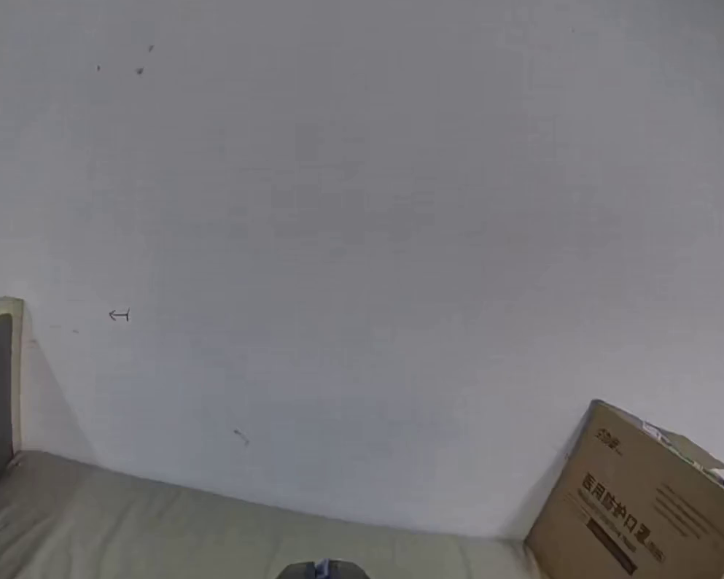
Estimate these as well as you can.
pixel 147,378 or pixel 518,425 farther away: pixel 518,425
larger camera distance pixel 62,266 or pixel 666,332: pixel 666,332
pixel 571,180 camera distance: 97.3 centimeters
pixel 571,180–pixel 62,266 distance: 121.7 centimeters
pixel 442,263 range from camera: 93.5 centimeters
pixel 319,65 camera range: 83.7 centimeters
